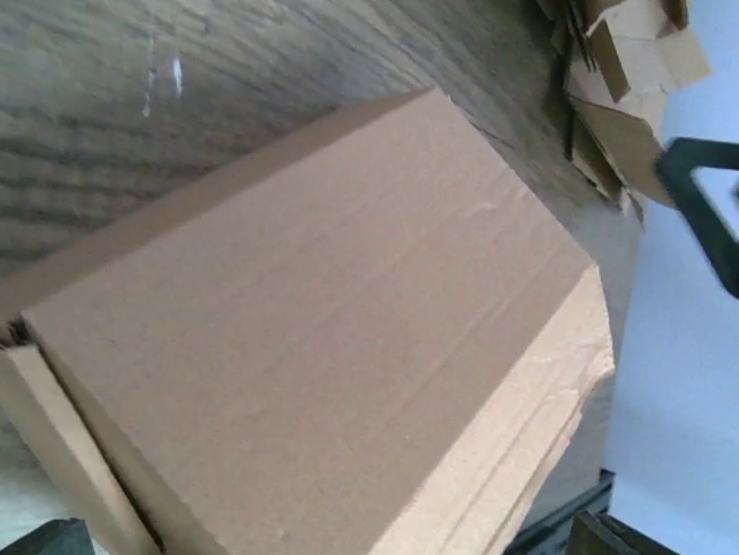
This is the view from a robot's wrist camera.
### I'd like the distance from the camera to the box @ (302, 384). Use centimetres. Digits only.
14.2

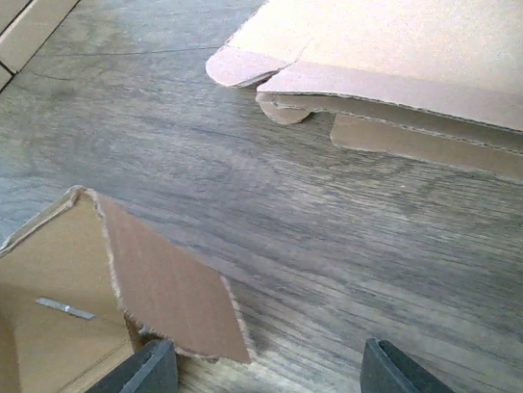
### I'd like the distance from the camera to the box @ (45, 304). Use centimetres. Digits only.
15.4

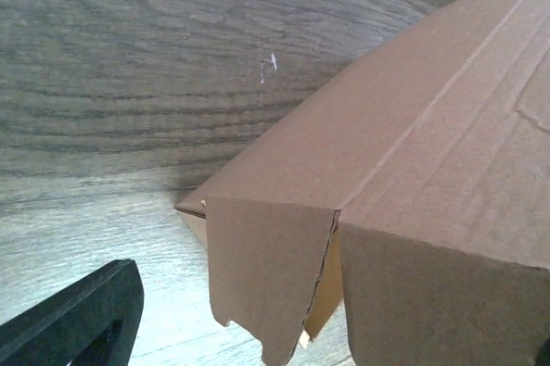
### I'd like the distance from the camera to the box @ (417, 192). Use centimetres. Digits only.
8.2

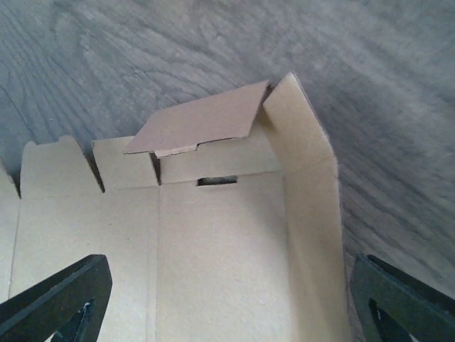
### I'd like the distance from the camera to the box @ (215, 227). Use centimetres. Digits only.
18.2

